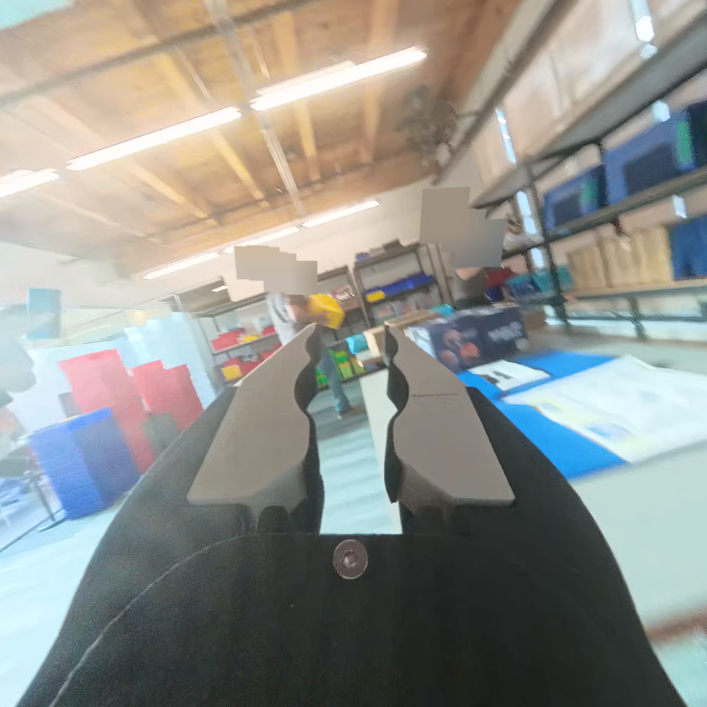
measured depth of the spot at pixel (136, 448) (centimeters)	360.5
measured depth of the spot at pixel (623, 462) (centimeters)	41.2
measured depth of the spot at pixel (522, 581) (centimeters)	4.7
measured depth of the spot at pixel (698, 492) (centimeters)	34.0
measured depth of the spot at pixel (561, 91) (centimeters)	259.9
